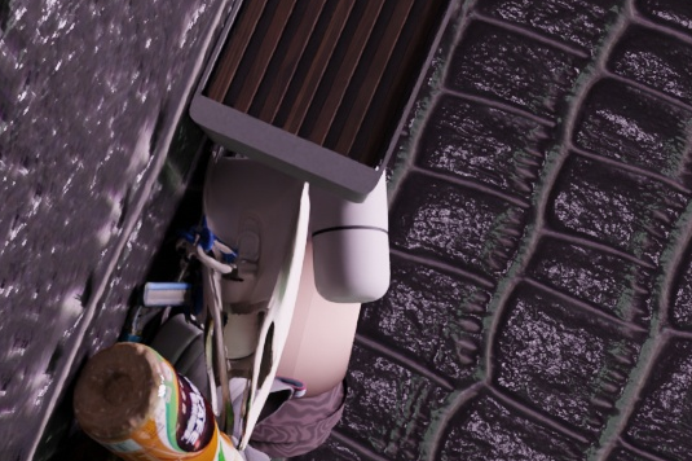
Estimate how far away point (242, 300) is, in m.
0.810
